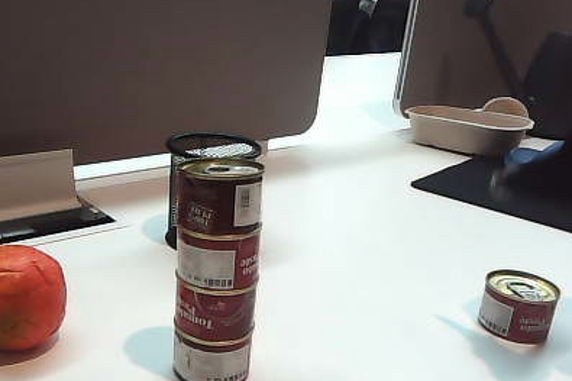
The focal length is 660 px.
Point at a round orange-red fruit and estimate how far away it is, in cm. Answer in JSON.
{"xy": [9, 293], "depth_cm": 42.1}
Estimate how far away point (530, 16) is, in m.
1.15
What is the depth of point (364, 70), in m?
1.79
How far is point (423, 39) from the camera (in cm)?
108.3
